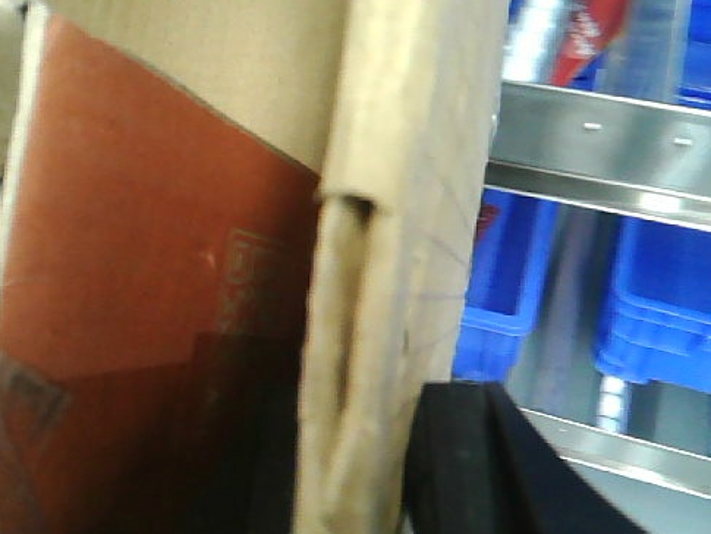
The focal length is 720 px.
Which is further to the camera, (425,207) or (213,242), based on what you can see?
(213,242)

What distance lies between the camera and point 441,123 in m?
0.105

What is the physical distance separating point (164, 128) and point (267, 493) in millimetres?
54

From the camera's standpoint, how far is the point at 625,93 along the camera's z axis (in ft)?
1.506

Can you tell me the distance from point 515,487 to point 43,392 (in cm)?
5.7

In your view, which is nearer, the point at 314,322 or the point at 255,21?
the point at 314,322

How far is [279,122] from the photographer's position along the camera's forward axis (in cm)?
27.8

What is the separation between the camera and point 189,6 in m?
0.285

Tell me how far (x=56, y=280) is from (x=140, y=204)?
0.80 inches

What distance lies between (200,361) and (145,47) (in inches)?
7.77

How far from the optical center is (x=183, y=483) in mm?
134

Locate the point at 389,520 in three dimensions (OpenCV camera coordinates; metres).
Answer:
(0.004, 0.031, 0.092)

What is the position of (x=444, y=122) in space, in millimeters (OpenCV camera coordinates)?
(14, -22, 109)

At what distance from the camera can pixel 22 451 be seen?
88mm

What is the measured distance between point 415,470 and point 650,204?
17.85 inches

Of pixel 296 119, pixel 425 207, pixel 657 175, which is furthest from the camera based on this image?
pixel 657 175

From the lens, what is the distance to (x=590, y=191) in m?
0.505

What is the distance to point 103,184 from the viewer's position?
9.2 centimetres

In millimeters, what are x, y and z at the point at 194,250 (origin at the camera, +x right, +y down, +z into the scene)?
(-27, -3, 120)

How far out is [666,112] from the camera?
1.374ft

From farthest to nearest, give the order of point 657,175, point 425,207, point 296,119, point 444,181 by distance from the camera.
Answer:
1. point 657,175
2. point 296,119
3. point 444,181
4. point 425,207

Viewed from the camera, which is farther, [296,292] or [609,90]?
[609,90]

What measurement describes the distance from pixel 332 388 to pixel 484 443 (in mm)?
24
